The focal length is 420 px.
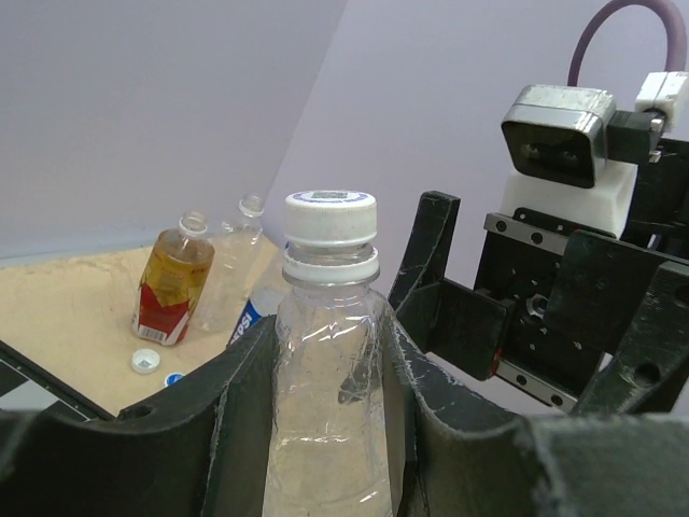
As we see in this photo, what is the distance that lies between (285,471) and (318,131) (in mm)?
759

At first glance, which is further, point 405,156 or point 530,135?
point 405,156

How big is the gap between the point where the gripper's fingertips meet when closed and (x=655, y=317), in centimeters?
12.4

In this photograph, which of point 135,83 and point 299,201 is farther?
point 135,83

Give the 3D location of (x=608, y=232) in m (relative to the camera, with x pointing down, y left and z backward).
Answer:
(-0.014, -0.118, -0.191)

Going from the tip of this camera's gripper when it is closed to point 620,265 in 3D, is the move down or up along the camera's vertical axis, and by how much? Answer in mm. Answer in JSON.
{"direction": "up", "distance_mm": 23}

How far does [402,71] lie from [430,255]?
588 millimetres

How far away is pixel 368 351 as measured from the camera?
0.438 ft

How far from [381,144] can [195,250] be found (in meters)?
0.41

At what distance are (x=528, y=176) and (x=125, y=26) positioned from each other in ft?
1.69

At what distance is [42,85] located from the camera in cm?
46.9

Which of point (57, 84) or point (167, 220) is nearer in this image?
point (57, 84)

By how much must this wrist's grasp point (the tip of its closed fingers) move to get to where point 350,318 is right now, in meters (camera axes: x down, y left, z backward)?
(-0.007, -0.008, 0.016)

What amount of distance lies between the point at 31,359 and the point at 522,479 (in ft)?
1.81

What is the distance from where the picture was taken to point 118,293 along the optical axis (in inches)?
22.75

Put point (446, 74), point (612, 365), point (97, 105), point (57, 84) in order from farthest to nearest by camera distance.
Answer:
point (446, 74)
point (97, 105)
point (57, 84)
point (612, 365)

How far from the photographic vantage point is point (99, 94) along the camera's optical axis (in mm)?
520

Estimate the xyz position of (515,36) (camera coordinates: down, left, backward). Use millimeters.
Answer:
(-333, -242, -613)

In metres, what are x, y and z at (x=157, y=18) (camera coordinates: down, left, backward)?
(-0.303, 0.242, -0.518)

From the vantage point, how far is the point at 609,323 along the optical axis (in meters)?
0.18

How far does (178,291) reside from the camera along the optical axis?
501mm

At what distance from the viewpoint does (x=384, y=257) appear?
2.574 feet

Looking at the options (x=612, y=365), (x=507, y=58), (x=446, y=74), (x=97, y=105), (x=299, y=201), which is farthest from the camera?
(x=446, y=74)

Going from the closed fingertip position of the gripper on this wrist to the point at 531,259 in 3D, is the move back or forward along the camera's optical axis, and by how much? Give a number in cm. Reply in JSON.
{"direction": "forward", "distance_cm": 7.2}

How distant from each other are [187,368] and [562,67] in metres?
0.65

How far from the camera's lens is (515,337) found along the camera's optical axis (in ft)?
0.77

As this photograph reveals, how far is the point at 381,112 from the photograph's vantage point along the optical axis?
2.453ft
